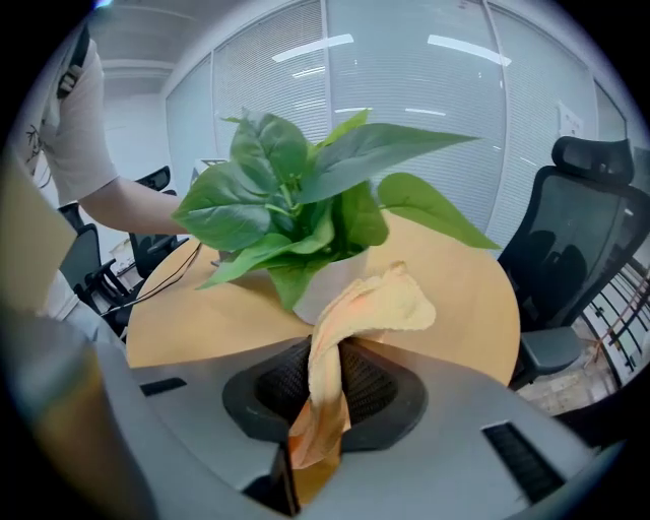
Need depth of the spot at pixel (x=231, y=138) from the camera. Roughly 102.1 centimeters from the viewpoint.
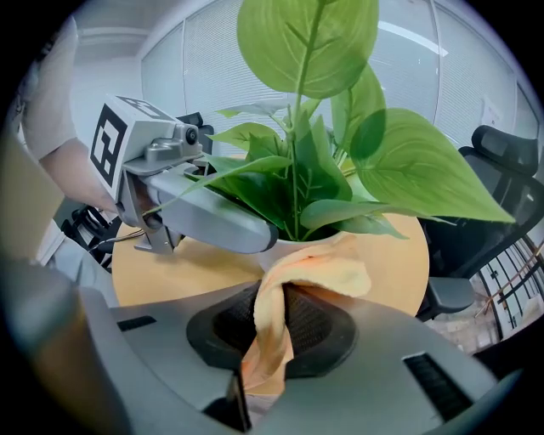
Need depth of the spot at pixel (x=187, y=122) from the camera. Roughly 96.5 centimeters from the viewpoint.
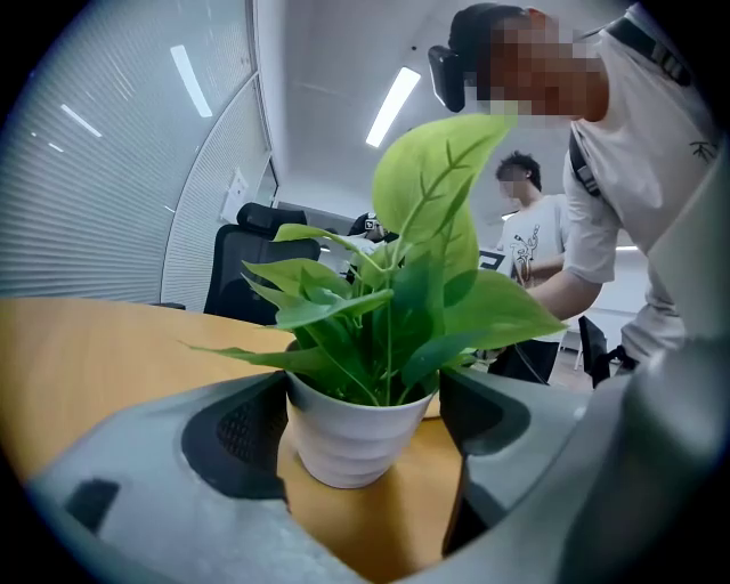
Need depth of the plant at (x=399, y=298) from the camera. Roughly 8.4 centimeters from the viewpoint.
